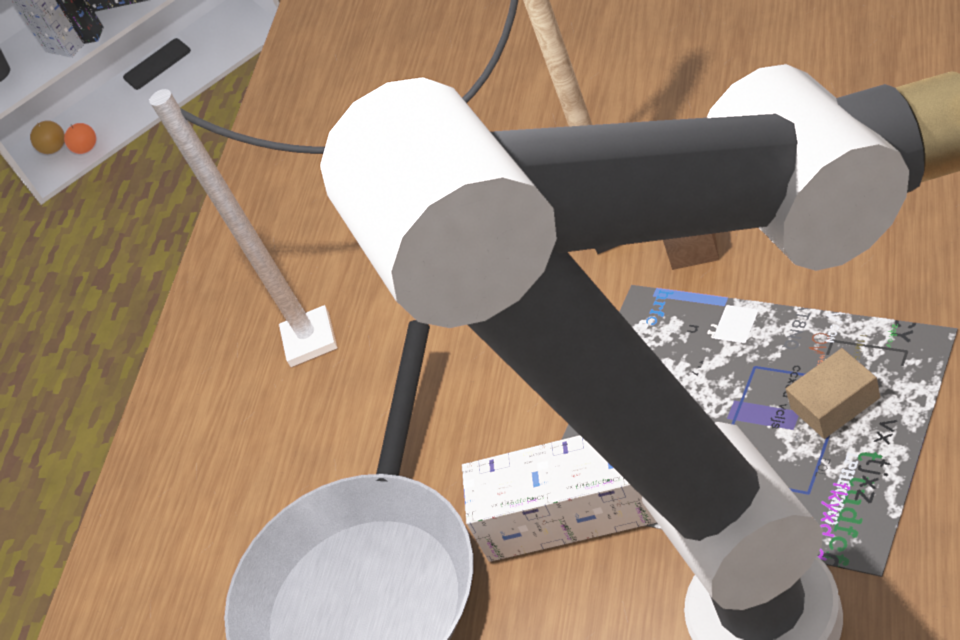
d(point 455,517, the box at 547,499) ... 0.10 m
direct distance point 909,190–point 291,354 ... 0.79 m
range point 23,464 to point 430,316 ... 2.03 m
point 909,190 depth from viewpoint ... 1.02 m
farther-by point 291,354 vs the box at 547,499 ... 0.29 m
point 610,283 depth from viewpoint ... 1.58 m
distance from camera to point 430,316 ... 0.82 m
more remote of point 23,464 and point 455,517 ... Point 23,464
